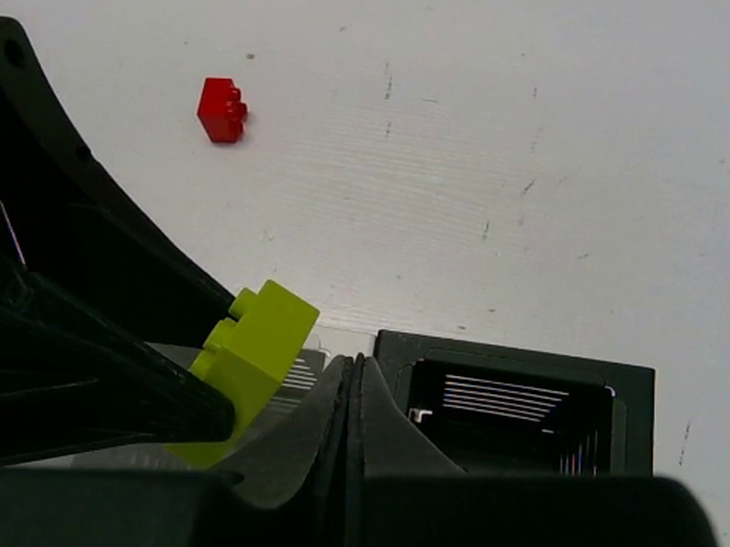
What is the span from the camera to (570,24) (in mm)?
453

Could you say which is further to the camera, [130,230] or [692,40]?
[692,40]

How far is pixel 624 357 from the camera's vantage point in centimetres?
35.0

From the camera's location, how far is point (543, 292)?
371 mm

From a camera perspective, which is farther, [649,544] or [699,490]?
[699,490]

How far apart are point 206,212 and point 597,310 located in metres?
0.267

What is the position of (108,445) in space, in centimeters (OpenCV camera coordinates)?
(-7.2, 4.8, 16.3)

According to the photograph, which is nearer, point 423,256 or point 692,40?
point 423,256

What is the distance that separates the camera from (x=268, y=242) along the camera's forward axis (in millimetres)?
401

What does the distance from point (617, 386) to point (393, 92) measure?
29.3 centimetres

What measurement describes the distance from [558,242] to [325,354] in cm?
21.0

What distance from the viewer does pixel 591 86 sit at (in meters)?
0.429

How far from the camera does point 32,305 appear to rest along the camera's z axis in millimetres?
145

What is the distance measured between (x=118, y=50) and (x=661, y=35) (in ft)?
1.369

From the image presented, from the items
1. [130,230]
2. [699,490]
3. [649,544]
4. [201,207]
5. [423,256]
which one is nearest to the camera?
[649,544]

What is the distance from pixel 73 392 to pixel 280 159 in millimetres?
292

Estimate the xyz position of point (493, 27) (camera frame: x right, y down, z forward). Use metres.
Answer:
(0.098, -0.187, 0.458)

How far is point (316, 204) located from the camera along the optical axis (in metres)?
0.409

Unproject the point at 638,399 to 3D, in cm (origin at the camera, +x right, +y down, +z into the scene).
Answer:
(10.1, 4.7, 21.4)

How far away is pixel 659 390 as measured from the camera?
340mm

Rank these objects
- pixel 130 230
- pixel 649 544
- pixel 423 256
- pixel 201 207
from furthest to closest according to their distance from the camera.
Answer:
pixel 201 207 > pixel 423 256 > pixel 130 230 > pixel 649 544

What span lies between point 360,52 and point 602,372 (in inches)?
12.95

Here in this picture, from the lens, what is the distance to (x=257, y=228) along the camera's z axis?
406 mm
